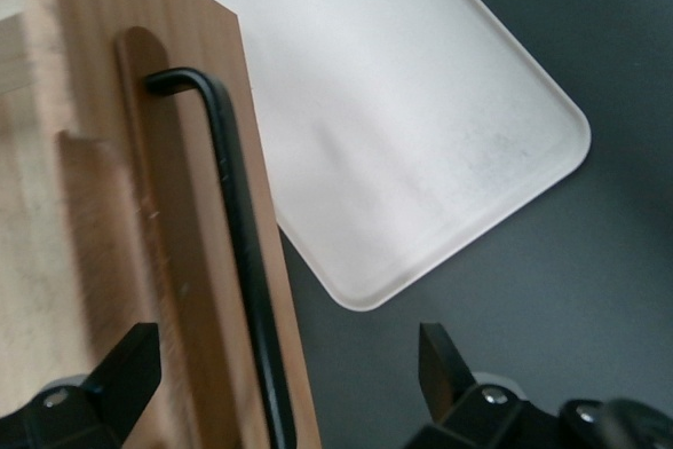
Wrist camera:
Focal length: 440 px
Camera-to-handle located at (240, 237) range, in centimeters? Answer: About 15.7 centimetres
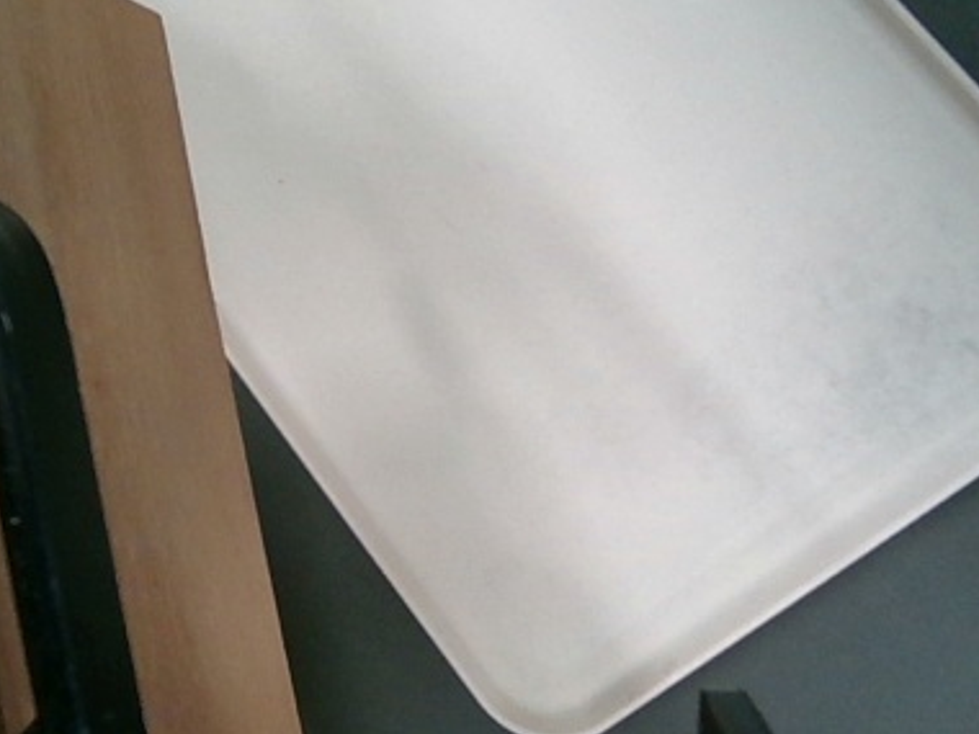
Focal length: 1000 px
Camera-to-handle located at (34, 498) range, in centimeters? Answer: About 11.9 centimetres
